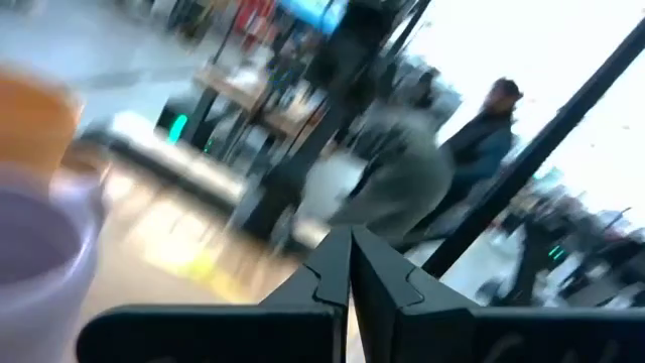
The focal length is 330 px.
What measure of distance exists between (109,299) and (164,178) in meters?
0.319

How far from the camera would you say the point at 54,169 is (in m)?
0.230

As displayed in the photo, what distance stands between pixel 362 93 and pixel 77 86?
3.095 metres

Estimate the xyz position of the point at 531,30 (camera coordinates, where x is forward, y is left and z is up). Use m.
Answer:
(3.599, -2.312, 1.709)

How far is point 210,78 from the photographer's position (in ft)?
5.520

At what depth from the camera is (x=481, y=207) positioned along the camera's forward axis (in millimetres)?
636

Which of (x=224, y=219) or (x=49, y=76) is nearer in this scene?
(x=224, y=219)

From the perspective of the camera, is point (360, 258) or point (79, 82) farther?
point (79, 82)

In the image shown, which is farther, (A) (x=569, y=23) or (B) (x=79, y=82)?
(A) (x=569, y=23)

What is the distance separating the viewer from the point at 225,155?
2.596m

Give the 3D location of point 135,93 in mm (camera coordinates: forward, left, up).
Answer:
(3069, 1794, 859)

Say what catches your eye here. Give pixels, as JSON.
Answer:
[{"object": "mug", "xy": [36, 264]}]

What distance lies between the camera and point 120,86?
3.004m

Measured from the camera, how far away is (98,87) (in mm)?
2764

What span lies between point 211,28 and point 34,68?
8.694ft

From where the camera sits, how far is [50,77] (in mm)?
2488

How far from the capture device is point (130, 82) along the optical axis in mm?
3186

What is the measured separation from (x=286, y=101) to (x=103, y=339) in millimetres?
1851
